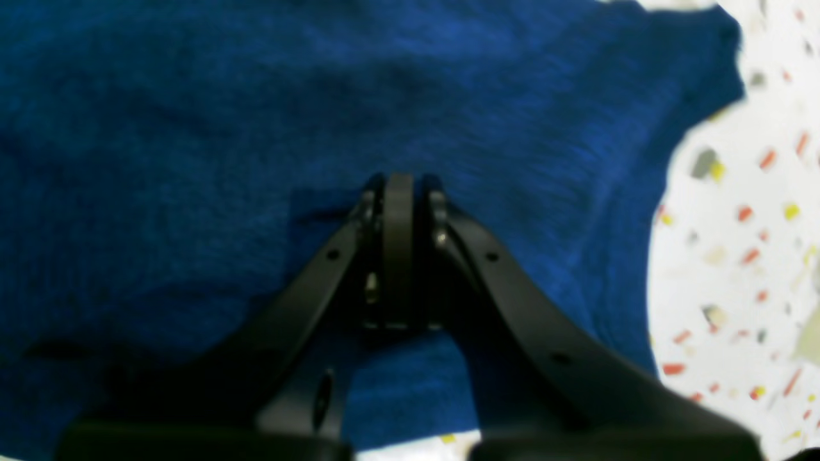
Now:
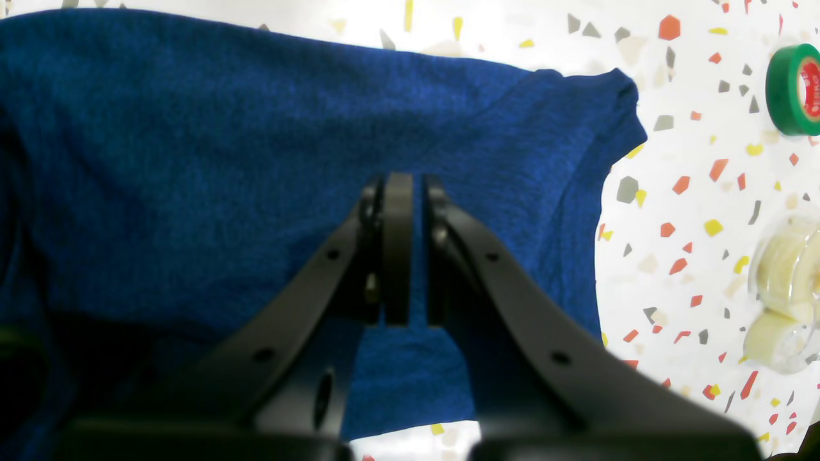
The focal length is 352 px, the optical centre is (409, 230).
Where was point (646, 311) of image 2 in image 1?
[702, 308]
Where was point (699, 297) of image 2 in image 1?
[765, 291]
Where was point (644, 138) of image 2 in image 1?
[737, 96]
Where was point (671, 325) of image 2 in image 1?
[730, 323]
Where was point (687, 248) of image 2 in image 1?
[761, 235]
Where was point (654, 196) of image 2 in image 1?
[734, 172]
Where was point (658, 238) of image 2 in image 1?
[732, 223]
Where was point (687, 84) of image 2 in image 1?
[795, 23]
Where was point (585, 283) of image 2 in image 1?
[636, 278]
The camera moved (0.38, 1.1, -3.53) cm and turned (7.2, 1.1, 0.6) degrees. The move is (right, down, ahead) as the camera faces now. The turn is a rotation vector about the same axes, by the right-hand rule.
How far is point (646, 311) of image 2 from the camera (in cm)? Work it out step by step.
Match in image 1: (702, 308)
Lens distortion: small
With the camera's turn undone = (702, 308) rotated by (-7.2, -1.1, -0.6) degrees = (702, 351)
Parallax in x = 702 - 646 = 56 px
Pixels from centre = 702 - 409 = 293 px
Depth = (focal length * move right - pixels from centre * move ahead) / parallax = (352 * 0.38 - 293 * (-3.53)) / 56 = (133.76 - (-1034.29)) / 56 = 1168.05 / 56 = 20.9 cm
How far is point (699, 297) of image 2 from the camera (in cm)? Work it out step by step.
Match in image 1: (765, 291)
Lens distortion: small
With the camera's turn undone = (765, 291) rotated by (-7.2, -1.1, -0.6) degrees = (763, 332)
Parallax in x = 763 - 699 = 64 px
Pixels from centre = 763 - 409 = 354 px
Depth = (focal length * move right - pixels from centre * move ahead) / parallax = (352 * 0.38 - 354 * (-3.53)) / 64 = (133.76 - (-1249.62)) / 64 = 1383.38 / 64 = 21.6 cm
